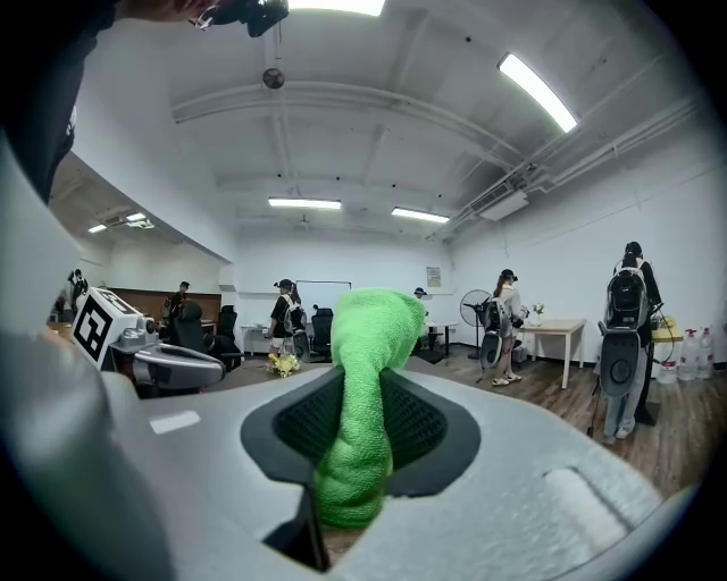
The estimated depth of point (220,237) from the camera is 270 cm.
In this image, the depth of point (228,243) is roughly 300 cm.
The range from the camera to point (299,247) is 378 cm.
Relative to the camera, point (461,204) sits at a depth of 333 cm.
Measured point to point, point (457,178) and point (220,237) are 459 cm apart.
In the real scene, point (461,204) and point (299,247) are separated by 381 cm, point to point.
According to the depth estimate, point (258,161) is 213 cm from the camera.
